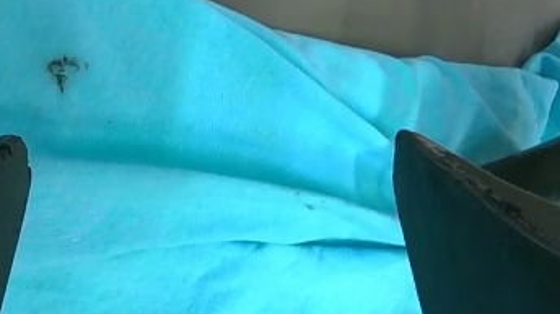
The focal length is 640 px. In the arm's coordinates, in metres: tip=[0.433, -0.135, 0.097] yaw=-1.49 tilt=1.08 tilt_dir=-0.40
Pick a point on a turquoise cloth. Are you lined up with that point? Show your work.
Turquoise cloth: at (212, 301)
Going straight down, the gripper lands at: (74, 134)
Gap right in the picture ≈ 0.062 m
Gap up in the picture ≈ -0.067 m
Picture right, in the arm's axes = (cos(yaw), sin(yaw)) = (cos(-1.49), sin(-1.49)) = (0.081, -0.997)
Picture up, in the arm's axes = (-sin(yaw), cos(yaw)) = (0.997, 0.081)
Move = gap right · picture right + gap up · picture up = 0.062 · (0.081, -0.997) + (-0.067) · (0.997, 0.081) = (-0.062, -0.067) m
New position = tip + move = (0.433, -0.135) + (-0.062, -0.067) = (0.371, -0.202) m
Distance to move = √((-0.062)² + (-0.067)²) = 0.091 m
Lined up (within 0.02 m)? 0.091 ≥ 0.02, so no
